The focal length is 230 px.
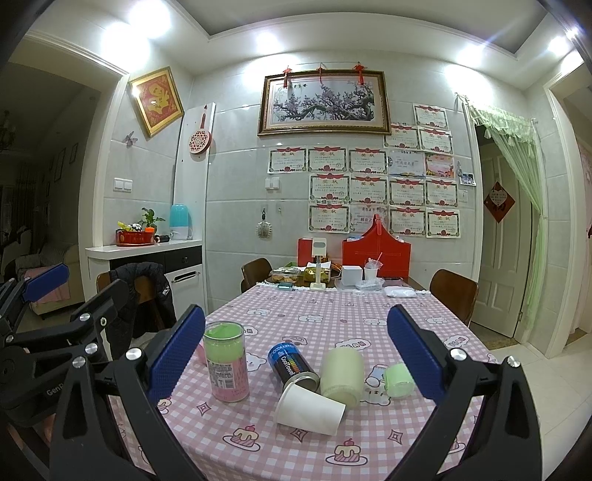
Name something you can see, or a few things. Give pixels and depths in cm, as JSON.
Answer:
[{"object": "black jacket", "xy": [161, 293], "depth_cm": 103.7}, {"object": "red bag", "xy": [376, 253], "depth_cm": 126.7}, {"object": "white paper cup", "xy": [309, 409], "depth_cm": 24.5}, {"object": "small green cup", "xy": [399, 380], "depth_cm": 29.9}, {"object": "pink checked tablecloth", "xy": [332, 318], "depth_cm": 70.5}]

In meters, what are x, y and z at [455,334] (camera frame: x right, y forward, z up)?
(0.463, 0.501, -0.270)

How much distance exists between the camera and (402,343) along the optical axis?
0.092 meters

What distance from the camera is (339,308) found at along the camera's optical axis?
0.784m

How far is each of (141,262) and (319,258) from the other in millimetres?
1001

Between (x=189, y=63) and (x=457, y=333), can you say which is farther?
(x=189, y=63)

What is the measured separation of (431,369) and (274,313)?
0.699m

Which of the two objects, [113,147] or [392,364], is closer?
[392,364]

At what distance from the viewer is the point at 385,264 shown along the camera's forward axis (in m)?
1.261

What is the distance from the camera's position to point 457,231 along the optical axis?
1.321m

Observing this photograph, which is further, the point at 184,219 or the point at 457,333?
the point at 184,219

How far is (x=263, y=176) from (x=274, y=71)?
96.1 centimetres

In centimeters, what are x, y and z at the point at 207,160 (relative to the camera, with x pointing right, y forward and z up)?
(-70.9, 166.5, 65.1)

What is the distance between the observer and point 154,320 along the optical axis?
1.043 metres

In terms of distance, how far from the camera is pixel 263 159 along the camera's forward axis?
5.229ft

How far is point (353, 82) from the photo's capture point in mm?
1387

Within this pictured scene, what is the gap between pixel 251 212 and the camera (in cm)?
163.7

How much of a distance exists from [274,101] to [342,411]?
72.84 inches
